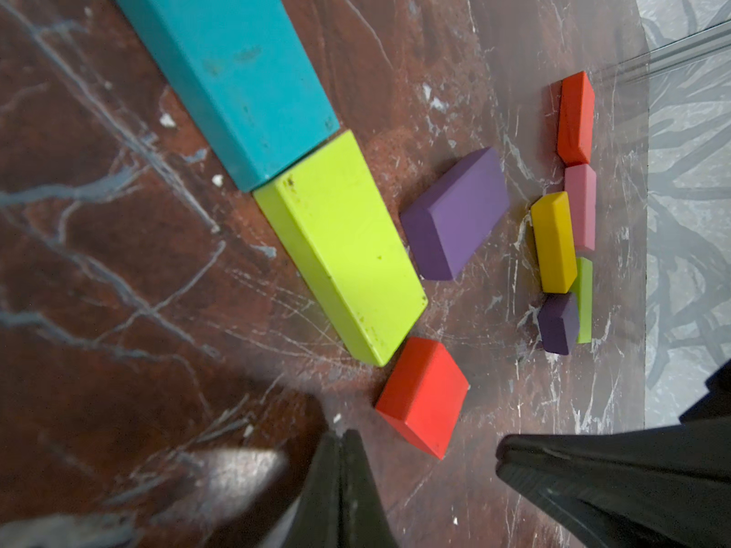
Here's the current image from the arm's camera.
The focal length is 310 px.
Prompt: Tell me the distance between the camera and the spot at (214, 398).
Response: Approx. 7.4 cm.

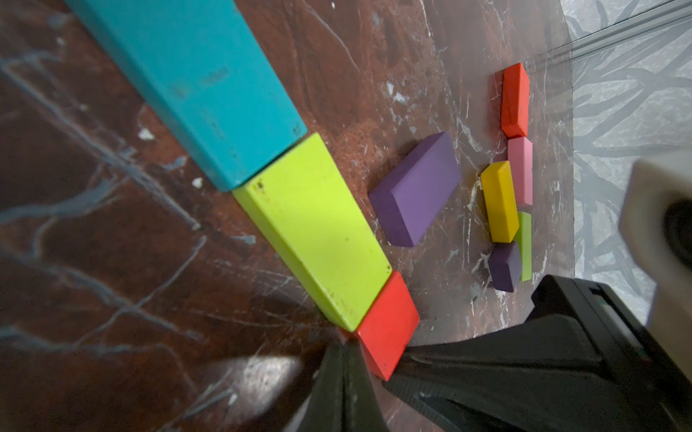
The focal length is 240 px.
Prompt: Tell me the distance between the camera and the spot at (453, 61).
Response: Approx. 17.1 cm.

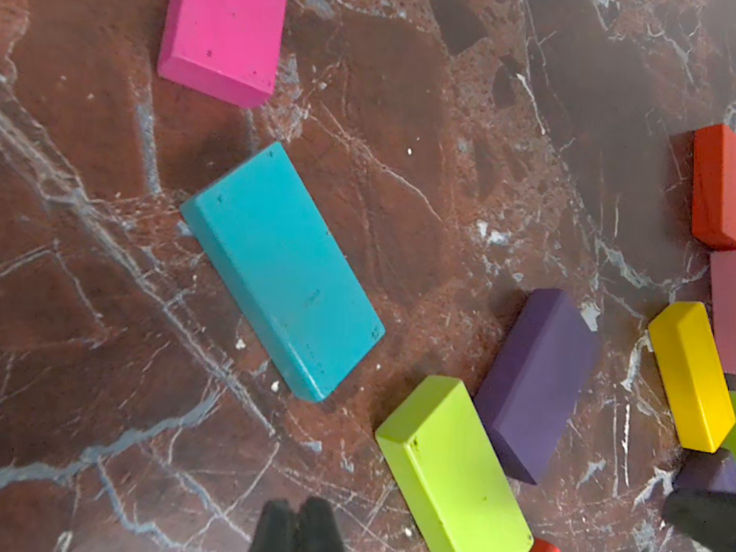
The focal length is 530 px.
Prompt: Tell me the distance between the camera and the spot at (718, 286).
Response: Approx. 31.7 cm.

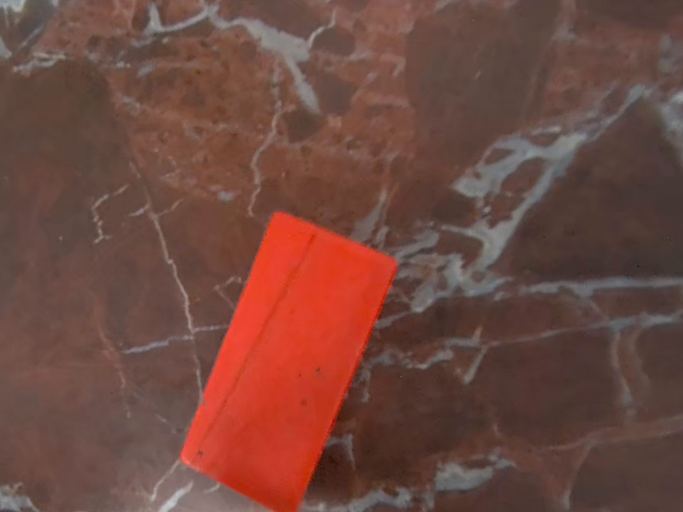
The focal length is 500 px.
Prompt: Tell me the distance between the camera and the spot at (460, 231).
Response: Approx. 12.9 cm.

